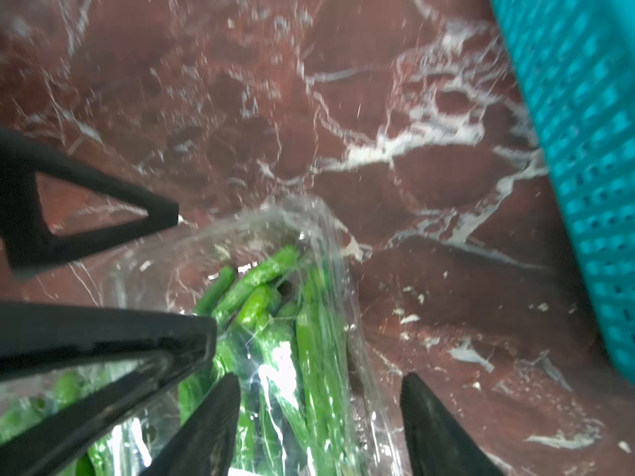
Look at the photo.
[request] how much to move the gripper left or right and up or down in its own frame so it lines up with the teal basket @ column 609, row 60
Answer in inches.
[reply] 4.3 in to the right, 3.8 in up
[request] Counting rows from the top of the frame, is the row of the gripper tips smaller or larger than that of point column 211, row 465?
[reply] smaller
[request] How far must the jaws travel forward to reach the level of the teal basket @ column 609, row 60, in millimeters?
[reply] about 55 mm
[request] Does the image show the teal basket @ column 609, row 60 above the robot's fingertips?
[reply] yes
